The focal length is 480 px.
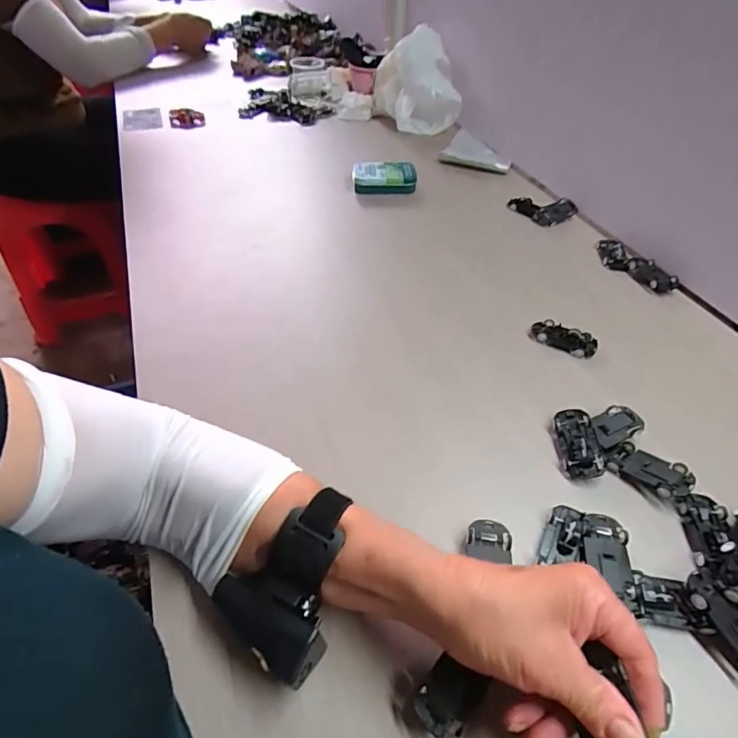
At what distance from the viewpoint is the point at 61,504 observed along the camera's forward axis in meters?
0.240

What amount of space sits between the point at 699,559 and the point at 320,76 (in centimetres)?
105.4

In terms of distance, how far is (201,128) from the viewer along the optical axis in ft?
2.820

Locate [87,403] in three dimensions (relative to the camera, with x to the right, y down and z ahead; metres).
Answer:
(-0.156, 0.019, 0.265)

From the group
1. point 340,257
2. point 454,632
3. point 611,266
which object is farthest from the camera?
point 340,257

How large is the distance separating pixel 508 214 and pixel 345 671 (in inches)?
24.00

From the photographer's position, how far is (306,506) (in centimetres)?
28.2

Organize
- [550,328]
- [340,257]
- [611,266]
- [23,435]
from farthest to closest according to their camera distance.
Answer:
[340,257] > [611,266] > [550,328] > [23,435]

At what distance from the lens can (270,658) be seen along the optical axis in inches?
10.34

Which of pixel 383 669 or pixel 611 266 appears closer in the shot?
pixel 383 669

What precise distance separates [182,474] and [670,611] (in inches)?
12.57

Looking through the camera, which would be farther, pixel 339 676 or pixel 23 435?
pixel 339 676

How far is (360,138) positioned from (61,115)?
79.5cm

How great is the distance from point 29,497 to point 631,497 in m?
0.390

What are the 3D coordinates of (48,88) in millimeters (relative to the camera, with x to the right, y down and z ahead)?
(-726, -634, 1080)

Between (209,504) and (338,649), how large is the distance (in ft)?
0.385

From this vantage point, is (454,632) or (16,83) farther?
(16,83)

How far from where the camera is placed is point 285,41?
1.235 m

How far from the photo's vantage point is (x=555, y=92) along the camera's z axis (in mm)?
997

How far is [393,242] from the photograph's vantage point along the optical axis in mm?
678

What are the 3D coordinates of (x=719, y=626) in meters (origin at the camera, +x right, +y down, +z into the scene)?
(0.213, 0.157, 0.290)

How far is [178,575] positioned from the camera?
319 mm

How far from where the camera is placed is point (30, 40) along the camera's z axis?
3.163ft
